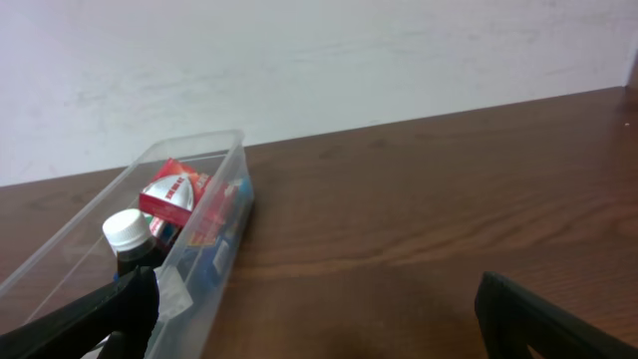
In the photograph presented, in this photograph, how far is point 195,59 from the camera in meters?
0.545

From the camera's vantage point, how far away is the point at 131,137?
0.617 m

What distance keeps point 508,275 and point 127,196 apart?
39.8 cm

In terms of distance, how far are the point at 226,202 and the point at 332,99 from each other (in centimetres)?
30.4

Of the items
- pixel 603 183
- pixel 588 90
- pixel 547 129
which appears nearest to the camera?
pixel 603 183

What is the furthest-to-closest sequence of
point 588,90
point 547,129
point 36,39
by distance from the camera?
point 588,90
point 36,39
point 547,129

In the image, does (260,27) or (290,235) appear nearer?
(290,235)

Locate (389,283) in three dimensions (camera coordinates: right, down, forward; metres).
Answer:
(0.067, 0.097, 0.298)

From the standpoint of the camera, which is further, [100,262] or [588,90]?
[588,90]

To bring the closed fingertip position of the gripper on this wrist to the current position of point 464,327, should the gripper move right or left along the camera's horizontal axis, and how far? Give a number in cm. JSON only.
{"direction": "right", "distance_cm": 11.5}

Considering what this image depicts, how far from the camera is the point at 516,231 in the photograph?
1.070 feet

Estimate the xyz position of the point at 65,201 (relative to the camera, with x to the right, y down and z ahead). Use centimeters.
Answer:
(-43.9, 4.2, 56.0)

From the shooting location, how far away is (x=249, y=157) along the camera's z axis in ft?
1.926

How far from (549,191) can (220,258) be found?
1.225 ft

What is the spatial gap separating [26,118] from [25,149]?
2.77 inches

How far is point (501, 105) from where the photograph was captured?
59.1cm

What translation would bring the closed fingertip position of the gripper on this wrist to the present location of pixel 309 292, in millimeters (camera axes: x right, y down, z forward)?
(-6, 73, 210)

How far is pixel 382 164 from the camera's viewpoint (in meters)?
0.487

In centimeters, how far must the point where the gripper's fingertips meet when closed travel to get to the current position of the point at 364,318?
20.0

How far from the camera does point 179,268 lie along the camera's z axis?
24.2cm

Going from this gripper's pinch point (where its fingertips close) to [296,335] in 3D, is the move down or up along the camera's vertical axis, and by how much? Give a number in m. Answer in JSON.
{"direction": "down", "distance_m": 0.097}

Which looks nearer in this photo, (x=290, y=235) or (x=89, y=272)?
(x=89, y=272)

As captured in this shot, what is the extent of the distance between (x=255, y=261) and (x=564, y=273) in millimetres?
290

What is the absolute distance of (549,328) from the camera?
0.217 ft

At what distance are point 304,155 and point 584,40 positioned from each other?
50.4cm

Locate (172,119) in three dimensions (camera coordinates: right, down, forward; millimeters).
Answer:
(-266, -109, 598)

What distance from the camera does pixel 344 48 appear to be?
1.752 ft
